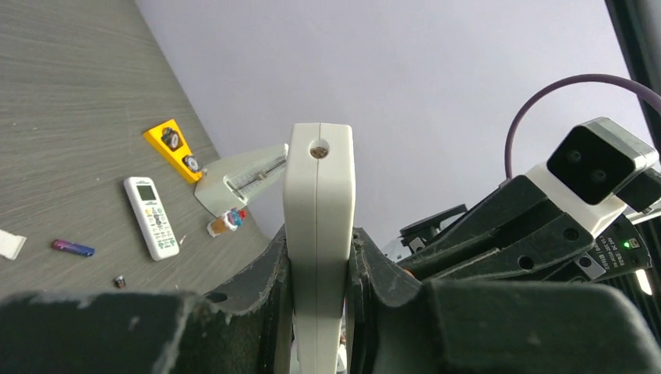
Q: Tell me if the surface at (x=124, y=344) is farther away than the surface at (x=635, y=68). Return a boolean.
A: false
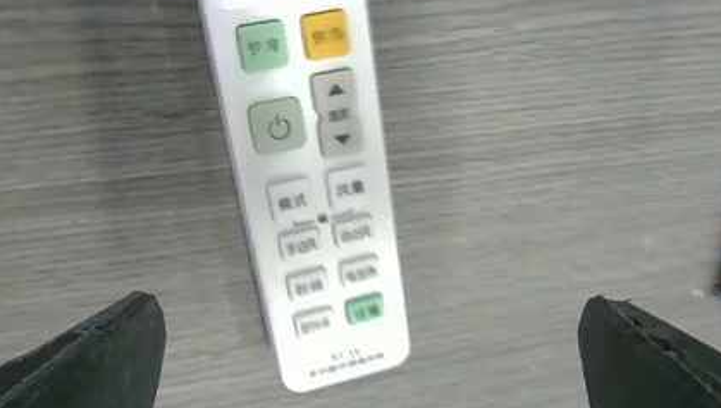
Q: Tell me if the surface at (x=589, y=76) is farther away than the surface at (x=295, y=212). Return a boolean.
A: true
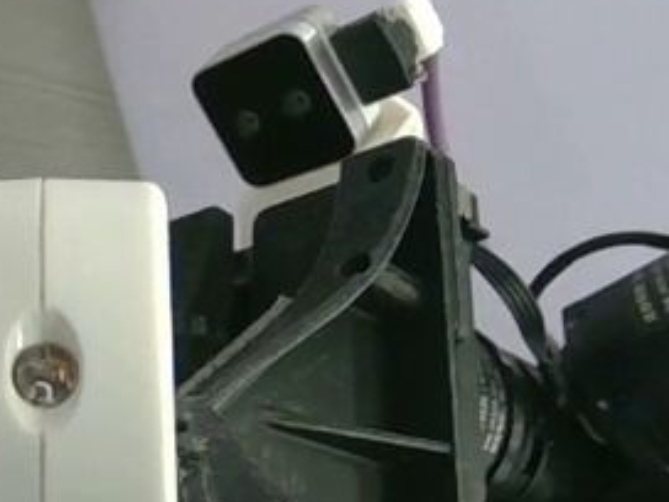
Q: Tell me if the surface at (x=416, y=207) is farther away than the surface at (x=180, y=89). Return a boolean.
A: false
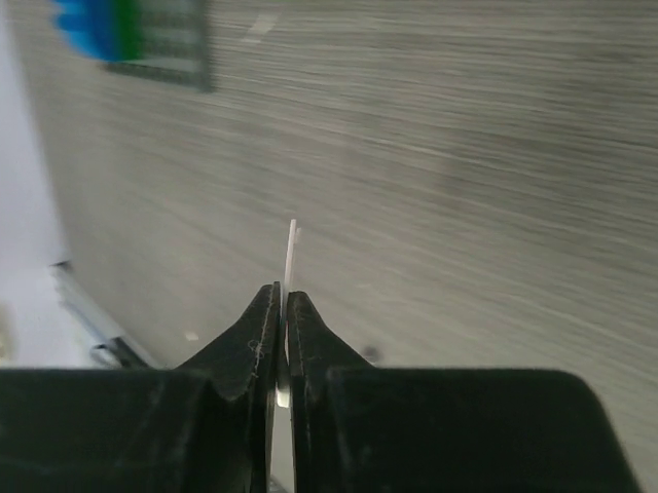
Q: Tell me if the surface at (x=362, y=90) is farther away than the surface at (x=178, y=250). Return a boolean.
A: false
